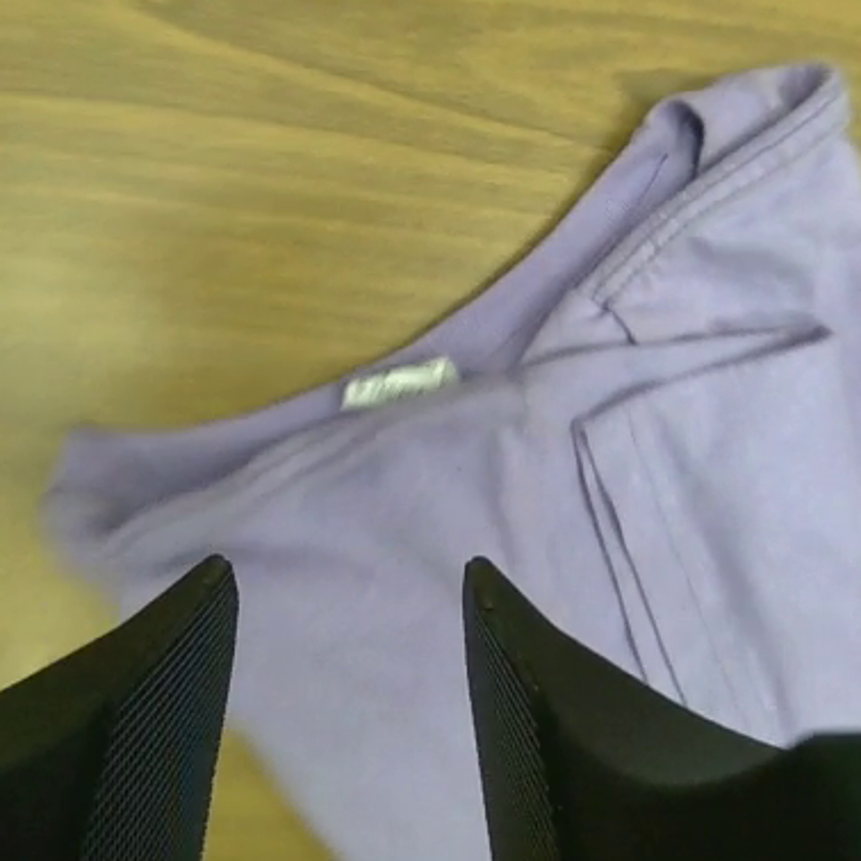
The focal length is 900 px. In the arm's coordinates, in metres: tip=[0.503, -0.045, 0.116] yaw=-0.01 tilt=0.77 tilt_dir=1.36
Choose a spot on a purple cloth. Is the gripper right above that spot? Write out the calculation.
Purple cloth: pixel (691, 433)
Going straight down, the gripper lands at: (292, 495)
Error right in the image: about 0.115 m
Error up in the image: about 0.015 m
Image right, in the arm's axes = (cos(yaw), sin(yaw)) = (cos(-0.01), sin(-0.01)) = (1.000, -0.010)
Image up, in the arm's axes = (-sin(yaw), cos(yaw)) = (0.010, 1.000)
Move = error right * image right + error up * image up = 0.115 * (1.000, -0.010) + 0.015 * (0.010, 1.000) = (0.115, 0.014) m
Target = tip + move = (0.503, -0.045) + (0.115, 0.014) = (0.618, -0.031) m
Distance to move = sqrt(0.115^2 + 0.014^2) = 0.116 m
Lined up (within 0.02 m)? 0.116 >= 0.02, so no
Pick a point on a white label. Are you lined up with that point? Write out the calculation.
White label: pixel (433, 374)
Going straight down, the gripper lands at: (292, 495)
Error right in the image: about 0.038 m
Error up in the image: about 0.032 m
Image right, in the arm's axes = (cos(yaw), sin(yaw)) = (cos(-0.01), sin(-0.01)) = (1.000, -0.010)
Image up, in the arm's axes = (-sin(yaw), cos(yaw)) = (0.010, 1.000)
Move = error right * image right + error up * image up = 0.038 * (1.000, -0.010) + 0.032 * (0.010, 1.000) = (0.038, 0.032) m
Target = tip + move = (0.503, -0.045) + (0.038, 0.032) = (0.541, -0.013) m
Distance to move = sqrt(0.038^2 + 0.032^2) = 0.050 m
Lined up (within 0.02 m)? 0.050 >= 0.02, so no
